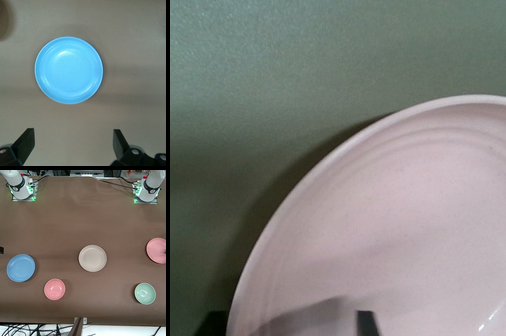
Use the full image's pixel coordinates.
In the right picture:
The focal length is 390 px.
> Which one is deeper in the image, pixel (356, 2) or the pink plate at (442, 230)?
The pink plate at (442, 230)
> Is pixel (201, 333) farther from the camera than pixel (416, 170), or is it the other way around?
Pixel (416, 170)
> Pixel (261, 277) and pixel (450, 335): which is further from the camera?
Pixel (450, 335)
